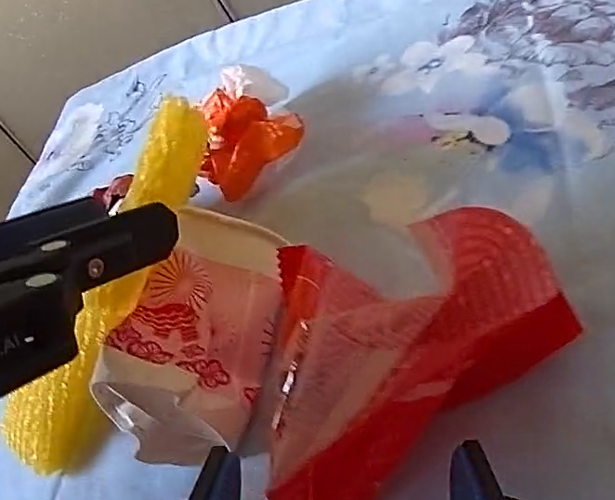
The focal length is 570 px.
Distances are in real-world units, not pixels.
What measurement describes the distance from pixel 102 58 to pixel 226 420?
76.5 cm

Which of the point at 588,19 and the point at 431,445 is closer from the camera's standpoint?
the point at 431,445

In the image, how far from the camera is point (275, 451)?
140 millimetres

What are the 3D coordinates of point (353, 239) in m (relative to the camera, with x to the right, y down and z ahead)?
(0.018, -0.004, 0.223)

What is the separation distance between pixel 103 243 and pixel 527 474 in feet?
0.438

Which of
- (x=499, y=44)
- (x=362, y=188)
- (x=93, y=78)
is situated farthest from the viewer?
(x=93, y=78)

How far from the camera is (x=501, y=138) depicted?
22.3 cm

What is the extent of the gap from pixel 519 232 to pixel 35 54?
2.712 ft

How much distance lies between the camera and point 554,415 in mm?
143

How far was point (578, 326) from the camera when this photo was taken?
0.459 ft

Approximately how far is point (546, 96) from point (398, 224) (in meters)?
0.089

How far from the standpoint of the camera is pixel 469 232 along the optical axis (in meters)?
0.149

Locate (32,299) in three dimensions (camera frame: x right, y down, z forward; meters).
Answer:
(-0.055, 0.009, 0.105)

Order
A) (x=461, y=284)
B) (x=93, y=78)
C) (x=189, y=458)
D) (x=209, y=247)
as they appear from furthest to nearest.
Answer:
(x=93, y=78) → (x=209, y=247) → (x=189, y=458) → (x=461, y=284)

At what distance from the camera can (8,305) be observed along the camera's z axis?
102 mm

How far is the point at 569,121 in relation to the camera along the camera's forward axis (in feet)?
0.693

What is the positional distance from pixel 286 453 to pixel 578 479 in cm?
7.7

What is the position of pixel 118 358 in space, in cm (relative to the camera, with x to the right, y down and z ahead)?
(-6.0, 3.3, 17.2)

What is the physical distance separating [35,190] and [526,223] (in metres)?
0.344

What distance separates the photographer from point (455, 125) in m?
0.240

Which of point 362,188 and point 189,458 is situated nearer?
point 189,458

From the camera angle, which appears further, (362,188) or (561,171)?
(362,188)

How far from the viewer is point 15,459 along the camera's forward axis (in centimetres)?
23.1
